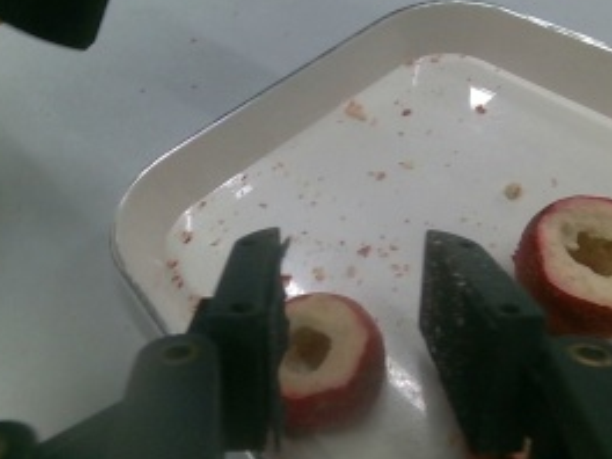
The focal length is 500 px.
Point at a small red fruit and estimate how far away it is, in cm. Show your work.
Location: (330, 374)
Endpoints: (331, 295), (331, 425)
Apparent size = 425 - 295 = 130 px
Real size ≈ 2.5 cm
Distance from the camera = focal length · real size / apparent size = 500 · 2.5 / 130 = 9.6 cm
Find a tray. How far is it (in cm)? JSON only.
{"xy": [469, 114], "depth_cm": 16.3}
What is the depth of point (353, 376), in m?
0.092
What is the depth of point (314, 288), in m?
0.133
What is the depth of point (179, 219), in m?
0.157
